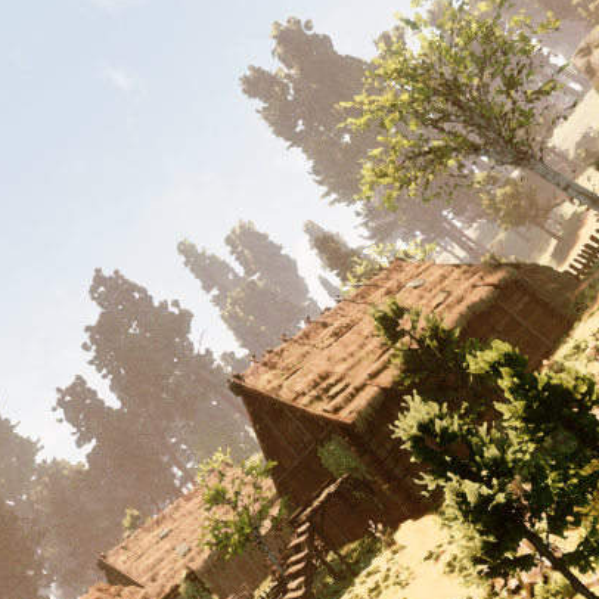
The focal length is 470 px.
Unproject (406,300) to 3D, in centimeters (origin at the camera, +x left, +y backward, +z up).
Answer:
(-482, -2273, -1)

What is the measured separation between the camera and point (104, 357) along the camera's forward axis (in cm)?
7621

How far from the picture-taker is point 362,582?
14.0 m

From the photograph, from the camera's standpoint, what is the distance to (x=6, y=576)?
49983mm

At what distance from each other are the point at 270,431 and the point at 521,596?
13514mm

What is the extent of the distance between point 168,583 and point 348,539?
14.2 metres

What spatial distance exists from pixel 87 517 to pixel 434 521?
66209 millimetres

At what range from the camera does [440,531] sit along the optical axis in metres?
14.0

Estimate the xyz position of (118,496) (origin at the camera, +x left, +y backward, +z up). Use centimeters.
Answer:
(2894, -7261, -3122)

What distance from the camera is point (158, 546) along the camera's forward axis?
3051 centimetres

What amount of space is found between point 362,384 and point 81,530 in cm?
6498

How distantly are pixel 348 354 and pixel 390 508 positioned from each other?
18.8 feet

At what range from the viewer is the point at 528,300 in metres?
22.5

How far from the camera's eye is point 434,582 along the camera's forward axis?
1186 cm

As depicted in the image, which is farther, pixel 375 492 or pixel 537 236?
pixel 537 236

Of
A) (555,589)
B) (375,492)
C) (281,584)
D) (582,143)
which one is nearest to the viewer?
(555,589)

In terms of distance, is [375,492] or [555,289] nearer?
[375,492]

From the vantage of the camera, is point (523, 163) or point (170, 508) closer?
point (523, 163)

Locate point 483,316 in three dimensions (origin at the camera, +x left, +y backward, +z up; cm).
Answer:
(-762, -2110, -69)

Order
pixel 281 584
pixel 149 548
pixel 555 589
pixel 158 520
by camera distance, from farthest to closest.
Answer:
pixel 158 520, pixel 149 548, pixel 281 584, pixel 555 589

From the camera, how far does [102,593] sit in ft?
79.7

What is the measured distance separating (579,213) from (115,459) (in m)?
68.4

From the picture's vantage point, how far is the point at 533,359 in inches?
807
